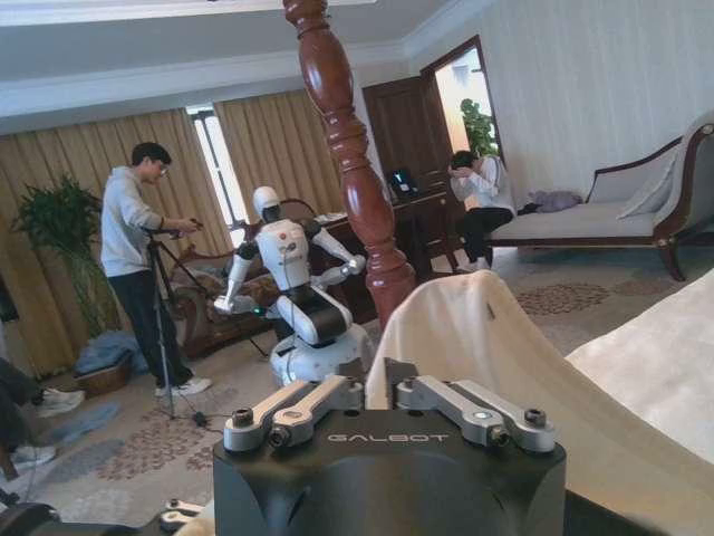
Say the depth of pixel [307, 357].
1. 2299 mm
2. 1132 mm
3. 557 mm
1

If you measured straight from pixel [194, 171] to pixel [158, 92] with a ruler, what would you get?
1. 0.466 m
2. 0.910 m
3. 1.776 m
2

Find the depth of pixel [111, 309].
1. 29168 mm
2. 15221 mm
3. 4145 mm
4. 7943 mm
3

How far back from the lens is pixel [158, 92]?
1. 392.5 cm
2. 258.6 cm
1

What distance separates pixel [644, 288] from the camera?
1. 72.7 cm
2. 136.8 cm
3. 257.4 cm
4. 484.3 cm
3

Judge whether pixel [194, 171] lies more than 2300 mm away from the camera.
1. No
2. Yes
2

